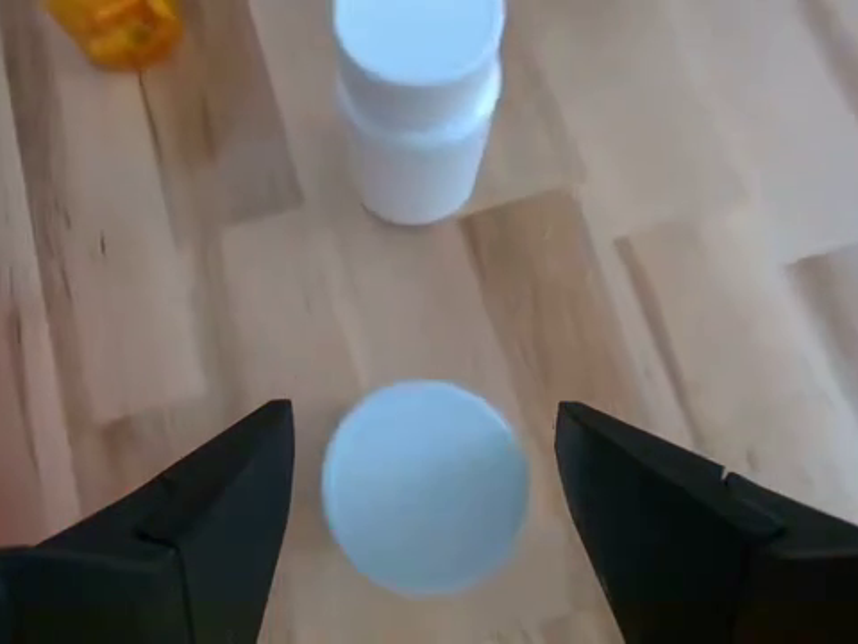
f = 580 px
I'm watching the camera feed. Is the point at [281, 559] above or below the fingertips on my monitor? below
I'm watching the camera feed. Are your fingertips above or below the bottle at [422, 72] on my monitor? below
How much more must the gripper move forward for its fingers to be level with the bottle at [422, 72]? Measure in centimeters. 3.0 centimeters
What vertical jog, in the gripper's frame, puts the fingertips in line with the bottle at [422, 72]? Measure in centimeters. up 6.2 centimeters
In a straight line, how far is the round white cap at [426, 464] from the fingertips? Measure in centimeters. 1.3 centimeters
